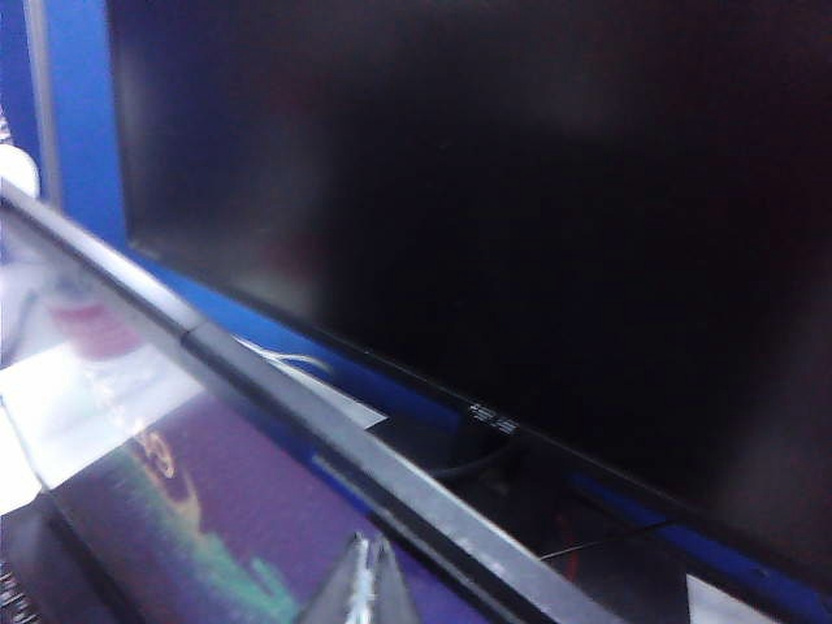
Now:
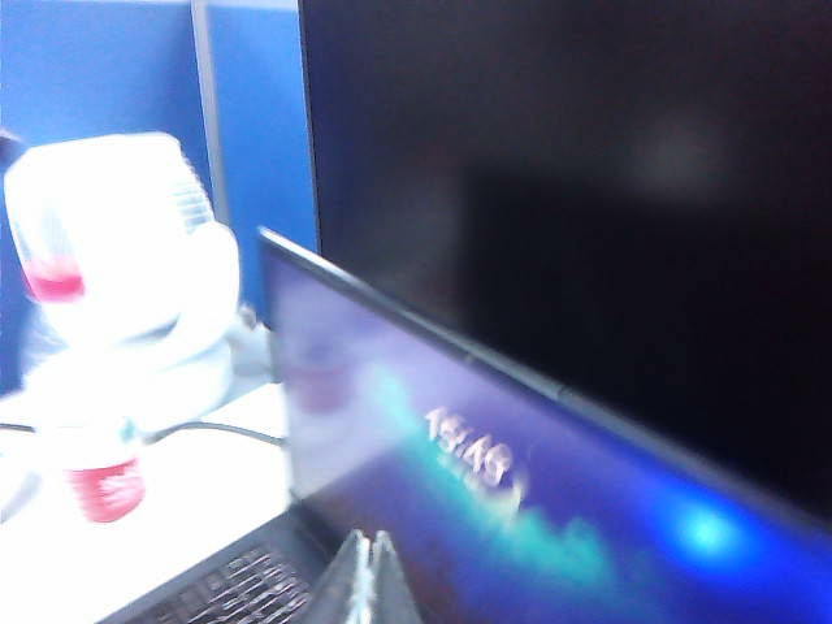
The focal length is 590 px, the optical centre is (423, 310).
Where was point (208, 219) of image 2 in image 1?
out of view
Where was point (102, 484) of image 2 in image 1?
out of view
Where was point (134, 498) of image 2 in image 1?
out of view
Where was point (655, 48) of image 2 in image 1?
out of view
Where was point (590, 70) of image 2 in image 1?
out of view
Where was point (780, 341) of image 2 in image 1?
[614, 275]
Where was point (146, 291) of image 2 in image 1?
out of view
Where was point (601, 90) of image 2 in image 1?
out of view
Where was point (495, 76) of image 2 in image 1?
out of view
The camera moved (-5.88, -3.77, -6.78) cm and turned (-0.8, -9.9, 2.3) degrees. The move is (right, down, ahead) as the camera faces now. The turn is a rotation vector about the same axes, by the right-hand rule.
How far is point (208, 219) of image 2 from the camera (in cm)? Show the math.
Match in image 1: out of view, so can't triangulate
Depth ≈ 62.9 cm
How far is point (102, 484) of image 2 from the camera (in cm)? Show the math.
Match in image 1: out of view, so can't triangulate
Depth ≈ 42.2 cm
